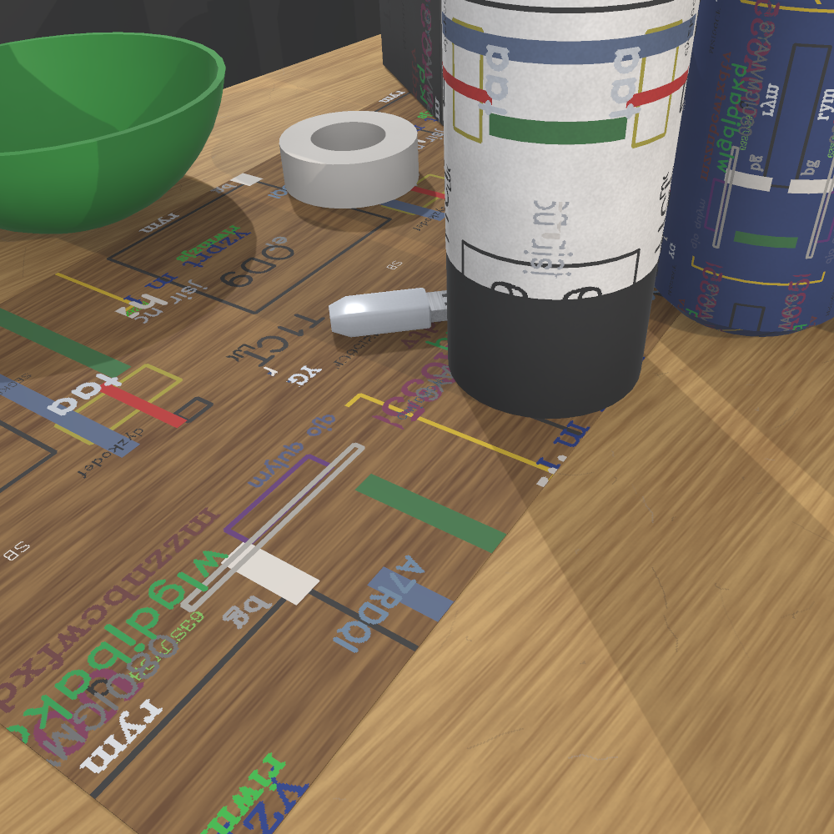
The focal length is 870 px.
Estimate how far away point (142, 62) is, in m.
0.398
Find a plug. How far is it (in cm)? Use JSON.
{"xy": [388, 312], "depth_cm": 28.2}
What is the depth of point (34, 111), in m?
0.398
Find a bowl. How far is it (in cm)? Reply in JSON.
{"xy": [93, 104], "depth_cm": 40.4}
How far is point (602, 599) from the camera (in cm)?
20.0
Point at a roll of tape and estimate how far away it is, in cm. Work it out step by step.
Pixel: (349, 169)
Opposite edges: (282, 162), (417, 157)
Apparent size = sqrt((417 - 282)^2 + (162 - 157)^2) = 135 px
Real size ≈ 5.6 cm
Depth = focal length * real size / apparent size = 870 * 5.6 / 135 = 36.1 cm
